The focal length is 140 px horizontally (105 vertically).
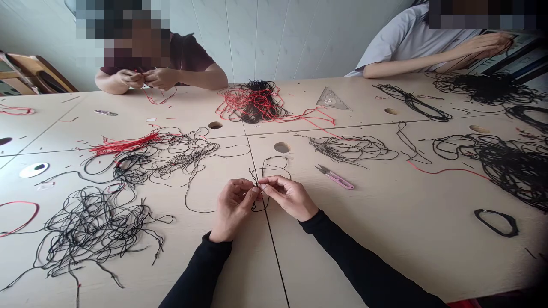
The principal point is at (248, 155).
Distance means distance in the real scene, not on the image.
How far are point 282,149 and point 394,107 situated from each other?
1.861 ft

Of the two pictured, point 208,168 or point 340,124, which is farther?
point 340,124

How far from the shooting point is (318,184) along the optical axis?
1.100ft

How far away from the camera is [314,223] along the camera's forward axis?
0.753ft

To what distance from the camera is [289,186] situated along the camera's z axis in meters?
0.269

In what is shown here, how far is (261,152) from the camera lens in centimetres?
40.7

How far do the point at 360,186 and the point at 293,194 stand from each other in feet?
0.680

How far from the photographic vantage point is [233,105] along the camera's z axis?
57.2 cm

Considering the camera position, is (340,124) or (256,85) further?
(256,85)

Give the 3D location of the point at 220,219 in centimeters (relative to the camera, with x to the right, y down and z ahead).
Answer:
(-4.9, 15.0, 23.7)

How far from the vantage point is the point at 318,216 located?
0.234 meters

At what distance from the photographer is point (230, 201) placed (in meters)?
0.252

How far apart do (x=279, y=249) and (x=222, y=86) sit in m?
0.818

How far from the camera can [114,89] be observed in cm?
57.2

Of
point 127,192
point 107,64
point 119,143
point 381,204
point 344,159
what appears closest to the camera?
point 381,204

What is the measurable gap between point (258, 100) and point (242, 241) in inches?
24.71

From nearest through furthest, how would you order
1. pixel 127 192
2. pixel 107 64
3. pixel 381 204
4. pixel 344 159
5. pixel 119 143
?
pixel 381 204
pixel 127 192
pixel 344 159
pixel 119 143
pixel 107 64

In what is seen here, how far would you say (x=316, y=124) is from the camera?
0.489 metres

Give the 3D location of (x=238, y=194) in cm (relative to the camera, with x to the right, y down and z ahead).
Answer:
(-2.2, 11.2, 29.0)

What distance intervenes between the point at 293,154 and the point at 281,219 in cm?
22.4

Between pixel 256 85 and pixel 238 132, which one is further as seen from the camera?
pixel 256 85

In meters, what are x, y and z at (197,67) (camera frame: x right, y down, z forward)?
(-0.234, -0.534, 0.625)

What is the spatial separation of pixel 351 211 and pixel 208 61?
894mm
